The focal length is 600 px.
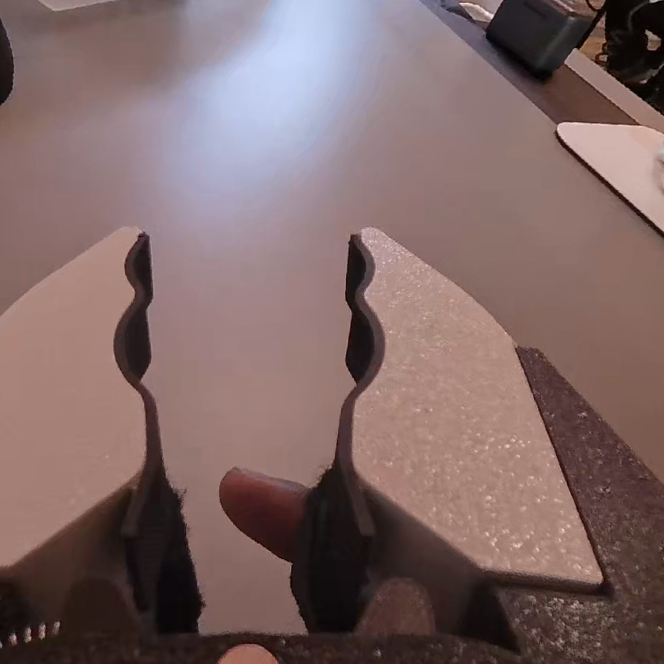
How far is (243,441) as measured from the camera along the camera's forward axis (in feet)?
0.68

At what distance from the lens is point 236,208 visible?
0.28m

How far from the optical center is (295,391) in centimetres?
22.9

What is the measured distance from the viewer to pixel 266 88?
367 millimetres

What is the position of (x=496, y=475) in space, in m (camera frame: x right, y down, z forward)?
(0.019, 0.017, 0.079)

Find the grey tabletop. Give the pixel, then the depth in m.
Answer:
[239, 100], 0.345 m

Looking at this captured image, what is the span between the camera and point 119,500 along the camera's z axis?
0.07 meters

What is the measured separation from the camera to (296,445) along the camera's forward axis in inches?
8.46

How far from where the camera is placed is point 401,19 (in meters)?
0.54

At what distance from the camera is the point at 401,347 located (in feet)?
0.31
